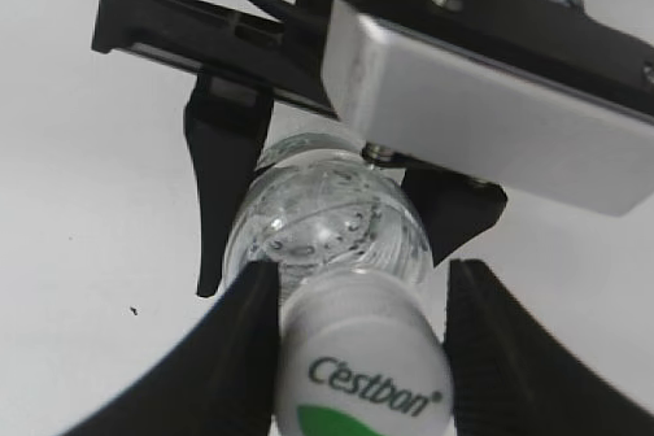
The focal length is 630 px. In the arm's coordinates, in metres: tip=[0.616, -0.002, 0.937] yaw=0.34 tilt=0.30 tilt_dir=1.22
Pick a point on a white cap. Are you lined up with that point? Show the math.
White cap: at (365, 386)
Going straight down, the gripper lands at: (366, 311)
Gap right in the picture: about -0.003 m
Gap up in the picture: about -0.006 m
Picture right, in the arm's axes = (cos(yaw), sin(yaw)) = (cos(0.34), sin(0.34)) = (0.943, 0.333)
Picture up, in the arm's axes = (-sin(yaw), cos(yaw)) = (-0.333, 0.943)
Move = gap right * picture right + gap up * picture up = -0.003 * (0.943, 0.333) + (-0.006) * (-0.333, 0.943) = (-0.001, -0.007) m
New position = tip + move = (0.616, -0.002) + (-0.001, -0.007) = (0.615, -0.009) m
Length of the move = sqrt((-0.001)^2 + (-0.007)^2) = 0.007 m
Lined up (within 0.02 m)? 0.007 < 0.02, so yes
